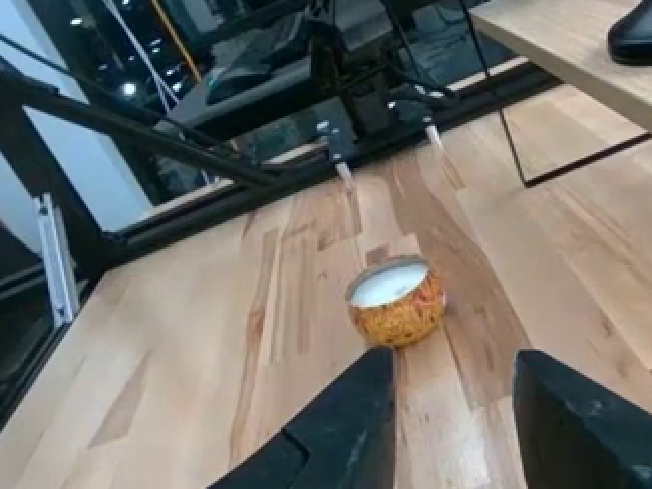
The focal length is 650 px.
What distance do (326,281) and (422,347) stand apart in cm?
15.5

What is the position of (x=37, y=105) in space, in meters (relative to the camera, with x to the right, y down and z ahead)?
(-0.301, -0.147, 0.728)

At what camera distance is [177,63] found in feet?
12.617

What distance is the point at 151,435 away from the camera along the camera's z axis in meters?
0.445

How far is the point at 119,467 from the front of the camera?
0.428 metres

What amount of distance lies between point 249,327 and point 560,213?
0.255 m

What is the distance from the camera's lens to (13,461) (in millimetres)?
496

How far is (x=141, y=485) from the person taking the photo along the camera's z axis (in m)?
0.400

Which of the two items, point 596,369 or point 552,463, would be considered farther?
point 596,369

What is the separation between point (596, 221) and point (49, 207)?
0.601 meters

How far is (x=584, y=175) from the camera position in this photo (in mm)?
501

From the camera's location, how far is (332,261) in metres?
0.564

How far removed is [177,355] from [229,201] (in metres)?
0.299

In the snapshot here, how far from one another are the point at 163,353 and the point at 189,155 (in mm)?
285

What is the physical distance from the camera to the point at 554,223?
45.6 centimetres

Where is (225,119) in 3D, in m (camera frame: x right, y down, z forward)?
(-0.167, -0.214, 1.145)

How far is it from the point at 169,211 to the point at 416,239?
433mm

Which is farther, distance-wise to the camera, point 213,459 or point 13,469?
point 13,469

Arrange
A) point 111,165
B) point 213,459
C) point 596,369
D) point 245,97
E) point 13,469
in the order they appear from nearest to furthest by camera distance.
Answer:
point 596,369
point 213,459
point 13,469
point 245,97
point 111,165

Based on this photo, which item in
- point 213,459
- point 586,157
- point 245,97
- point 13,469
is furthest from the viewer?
point 245,97

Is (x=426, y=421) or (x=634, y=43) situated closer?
(x=634, y=43)

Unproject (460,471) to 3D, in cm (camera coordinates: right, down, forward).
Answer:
(6.3, 10.7, 29.7)

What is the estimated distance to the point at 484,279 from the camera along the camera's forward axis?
1.420 ft
